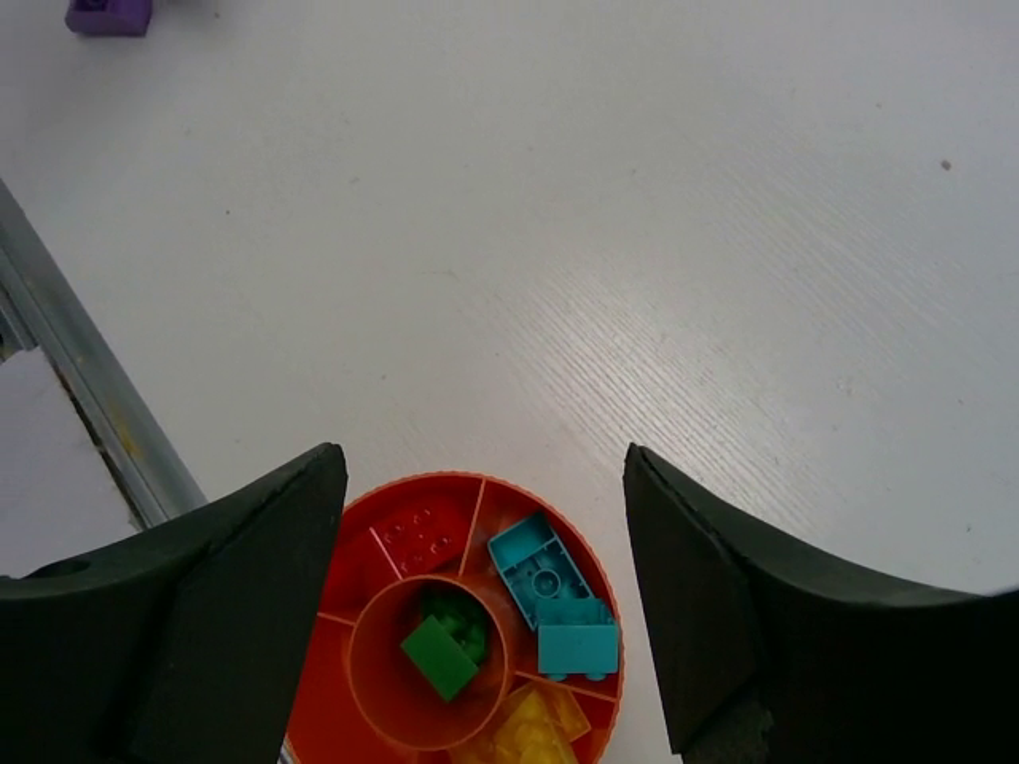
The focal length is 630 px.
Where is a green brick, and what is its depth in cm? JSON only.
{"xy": [440, 659], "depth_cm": 26.3}
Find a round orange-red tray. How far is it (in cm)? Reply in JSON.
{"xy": [330, 731], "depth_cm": 27.3}
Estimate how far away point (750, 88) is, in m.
0.41
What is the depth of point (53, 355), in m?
0.43
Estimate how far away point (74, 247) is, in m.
0.45
